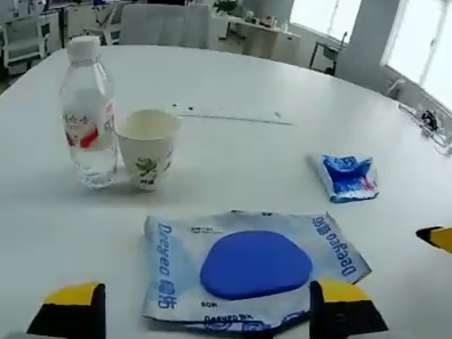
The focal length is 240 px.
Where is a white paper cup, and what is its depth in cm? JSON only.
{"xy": [147, 130], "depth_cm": 28.0}
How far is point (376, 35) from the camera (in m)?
1.898
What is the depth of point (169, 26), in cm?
98.2
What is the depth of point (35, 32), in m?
1.746
